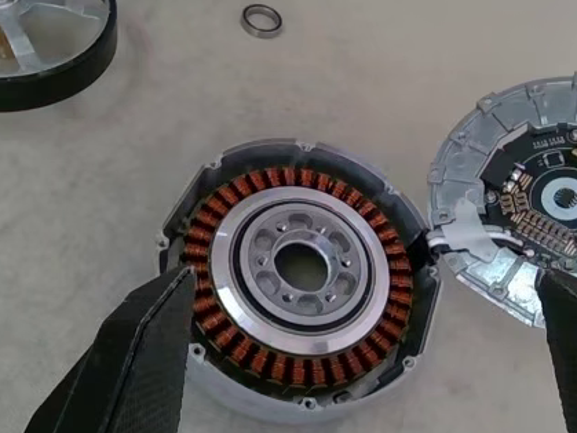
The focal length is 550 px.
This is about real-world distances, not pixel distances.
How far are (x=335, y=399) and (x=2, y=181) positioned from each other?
0.132 m

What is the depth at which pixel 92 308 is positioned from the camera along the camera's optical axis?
173 mm

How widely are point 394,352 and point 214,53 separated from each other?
0.496 ft

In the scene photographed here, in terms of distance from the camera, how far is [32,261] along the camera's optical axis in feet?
0.575

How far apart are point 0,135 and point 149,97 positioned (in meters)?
0.056

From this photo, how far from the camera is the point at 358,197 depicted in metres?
0.193

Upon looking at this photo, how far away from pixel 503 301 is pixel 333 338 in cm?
5.5

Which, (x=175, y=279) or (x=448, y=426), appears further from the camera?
(x=448, y=426)

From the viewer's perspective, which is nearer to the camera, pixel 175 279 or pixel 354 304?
pixel 175 279

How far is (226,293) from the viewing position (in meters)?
0.159

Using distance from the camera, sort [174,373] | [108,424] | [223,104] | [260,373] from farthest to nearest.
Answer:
[223,104] > [260,373] > [174,373] > [108,424]

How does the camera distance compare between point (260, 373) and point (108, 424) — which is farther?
point (260, 373)

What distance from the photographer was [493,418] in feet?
0.617

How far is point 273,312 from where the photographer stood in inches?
6.28

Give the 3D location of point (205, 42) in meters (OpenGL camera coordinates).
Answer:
(-0.037, 0.079, -0.244)

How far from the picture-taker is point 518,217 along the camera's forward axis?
178mm

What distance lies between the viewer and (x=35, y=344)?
16.3cm

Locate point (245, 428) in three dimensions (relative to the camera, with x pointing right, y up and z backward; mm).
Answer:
(-13, -64, -168)

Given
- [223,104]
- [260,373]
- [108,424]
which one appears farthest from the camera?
[223,104]

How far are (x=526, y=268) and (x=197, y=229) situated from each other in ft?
0.344

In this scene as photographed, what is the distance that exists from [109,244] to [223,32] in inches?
4.68

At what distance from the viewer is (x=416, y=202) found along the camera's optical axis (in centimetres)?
22.7

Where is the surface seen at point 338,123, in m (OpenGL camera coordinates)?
(0.022, 0.042, -0.239)
